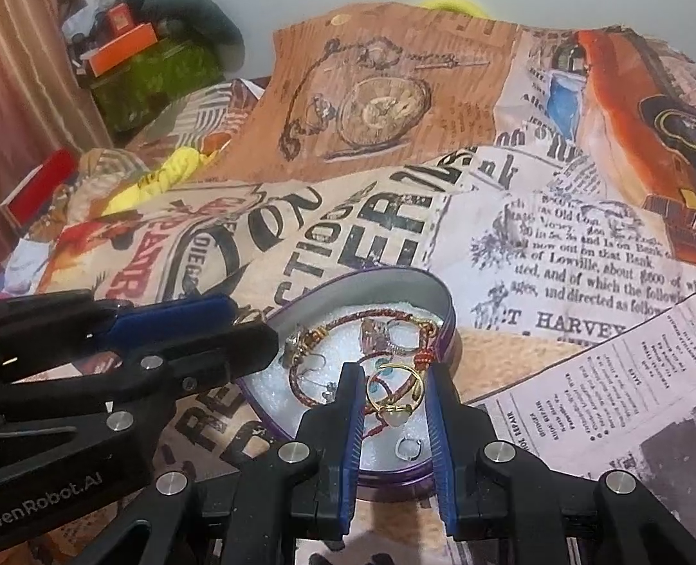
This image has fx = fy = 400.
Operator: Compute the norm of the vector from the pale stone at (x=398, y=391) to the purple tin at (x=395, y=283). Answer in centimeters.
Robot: approximately 5.3 cm
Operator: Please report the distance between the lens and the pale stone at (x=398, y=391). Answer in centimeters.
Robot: approximately 14.9 cm
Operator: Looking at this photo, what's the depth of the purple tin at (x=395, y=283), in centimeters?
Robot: approximately 18.2 cm
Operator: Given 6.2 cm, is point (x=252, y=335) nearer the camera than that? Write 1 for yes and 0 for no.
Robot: 0
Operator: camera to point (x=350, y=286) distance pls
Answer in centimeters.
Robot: approximately 18.5 cm
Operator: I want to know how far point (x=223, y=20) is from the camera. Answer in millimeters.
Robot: approximately 1282 mm
